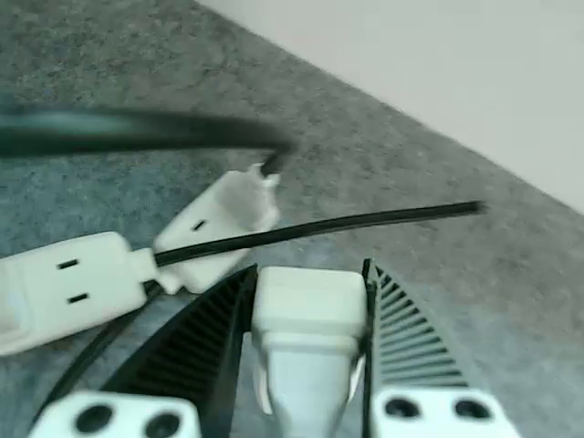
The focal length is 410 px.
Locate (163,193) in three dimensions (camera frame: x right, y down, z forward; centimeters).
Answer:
(-6.1, -1.2, 19.6)

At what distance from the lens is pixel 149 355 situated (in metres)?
0.09

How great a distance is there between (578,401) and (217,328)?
0.27 meters

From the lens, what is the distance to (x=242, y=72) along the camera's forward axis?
24.1 centimetres

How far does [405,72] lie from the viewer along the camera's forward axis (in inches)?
10.13

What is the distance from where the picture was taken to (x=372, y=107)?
0.27 m

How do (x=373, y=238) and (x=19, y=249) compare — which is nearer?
(x=19, y=249)

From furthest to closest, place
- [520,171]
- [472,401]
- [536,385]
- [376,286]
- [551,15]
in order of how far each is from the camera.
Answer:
[520,171] → [536,385] → [551,15] → [376,286] → [472,401]

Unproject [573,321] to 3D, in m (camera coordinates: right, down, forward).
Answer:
(0.192, 0.070, 0.281)

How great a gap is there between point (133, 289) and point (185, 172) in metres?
0.07

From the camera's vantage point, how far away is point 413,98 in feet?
0.89

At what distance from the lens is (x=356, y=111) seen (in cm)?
26.5

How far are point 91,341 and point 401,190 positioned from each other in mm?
188

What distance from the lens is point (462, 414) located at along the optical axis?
0.07m

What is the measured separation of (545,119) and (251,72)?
186mm

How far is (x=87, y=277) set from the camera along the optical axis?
5.84 inches

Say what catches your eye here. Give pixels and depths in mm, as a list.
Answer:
- white plug (306,315): 108 mm

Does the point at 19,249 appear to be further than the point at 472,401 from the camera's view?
Yes
